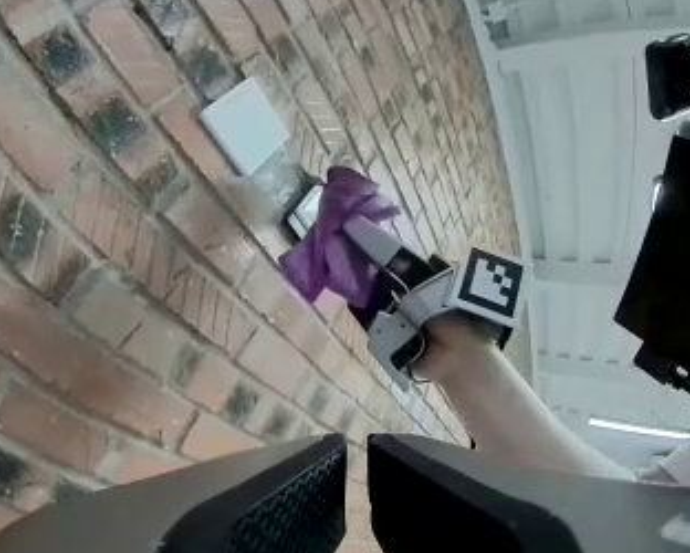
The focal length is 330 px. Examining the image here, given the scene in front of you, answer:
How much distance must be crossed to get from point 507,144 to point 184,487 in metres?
1.583

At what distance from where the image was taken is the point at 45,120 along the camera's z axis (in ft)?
0.682

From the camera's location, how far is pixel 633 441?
9.418 feet

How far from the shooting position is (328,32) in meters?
0.447

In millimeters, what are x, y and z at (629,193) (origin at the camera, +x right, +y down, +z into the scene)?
(1546, -430, 1454)

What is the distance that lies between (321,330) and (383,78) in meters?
0.476

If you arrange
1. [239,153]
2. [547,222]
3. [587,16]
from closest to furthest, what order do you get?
1. [239,153]
2. [587,16]
3. [547,222]

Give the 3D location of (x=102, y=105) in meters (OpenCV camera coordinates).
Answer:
(-0.221, -0.153, 0.242)

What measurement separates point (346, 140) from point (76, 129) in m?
0.377

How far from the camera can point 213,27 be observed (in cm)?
30.9

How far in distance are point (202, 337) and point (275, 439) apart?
0.194 m

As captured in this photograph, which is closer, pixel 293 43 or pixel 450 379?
pixel 450 379

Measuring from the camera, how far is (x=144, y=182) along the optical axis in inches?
11.28

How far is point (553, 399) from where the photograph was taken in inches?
128.68

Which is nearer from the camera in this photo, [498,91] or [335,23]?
[335,23]

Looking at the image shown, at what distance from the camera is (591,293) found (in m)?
2.047

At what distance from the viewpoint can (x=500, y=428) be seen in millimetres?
268

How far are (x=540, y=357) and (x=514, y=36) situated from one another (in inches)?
109.75

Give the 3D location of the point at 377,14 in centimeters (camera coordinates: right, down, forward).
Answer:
(6.2, -50.7, 53.7)

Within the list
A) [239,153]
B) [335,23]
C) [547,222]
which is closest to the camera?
[239,153]

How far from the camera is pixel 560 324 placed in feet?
8.123

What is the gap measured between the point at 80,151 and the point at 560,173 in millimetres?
2018
